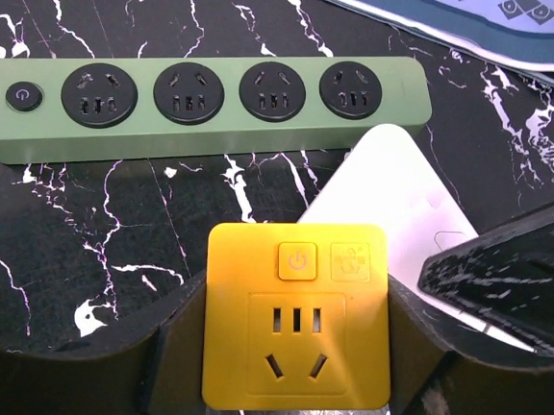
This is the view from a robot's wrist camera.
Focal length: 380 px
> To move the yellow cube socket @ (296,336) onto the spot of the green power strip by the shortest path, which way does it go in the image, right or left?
left
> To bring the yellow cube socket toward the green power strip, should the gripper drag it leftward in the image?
yes
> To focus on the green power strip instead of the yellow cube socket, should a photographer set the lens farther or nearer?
farther
